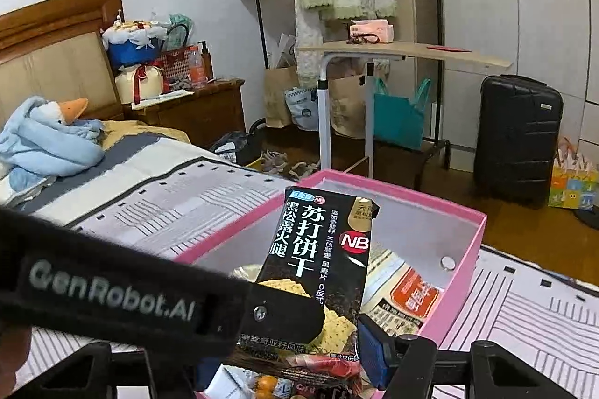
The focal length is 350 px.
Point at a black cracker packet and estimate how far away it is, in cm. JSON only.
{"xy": [318, 254], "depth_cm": 16.1}
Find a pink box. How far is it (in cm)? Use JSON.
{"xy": [424, 229], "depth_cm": 35.9}
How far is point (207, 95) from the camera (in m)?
1.213
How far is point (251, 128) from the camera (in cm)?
187.2
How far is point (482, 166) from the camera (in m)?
1.308
